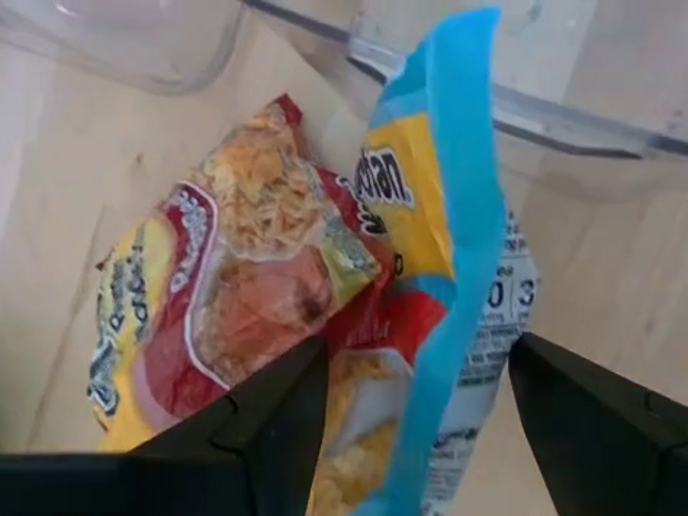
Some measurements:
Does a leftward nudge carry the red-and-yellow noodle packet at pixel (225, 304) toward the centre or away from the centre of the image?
away from the centre
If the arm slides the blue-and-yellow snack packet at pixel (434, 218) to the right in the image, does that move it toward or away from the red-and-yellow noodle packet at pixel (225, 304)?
away from
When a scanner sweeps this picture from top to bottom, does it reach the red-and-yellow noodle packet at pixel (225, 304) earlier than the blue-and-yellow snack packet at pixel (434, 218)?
no
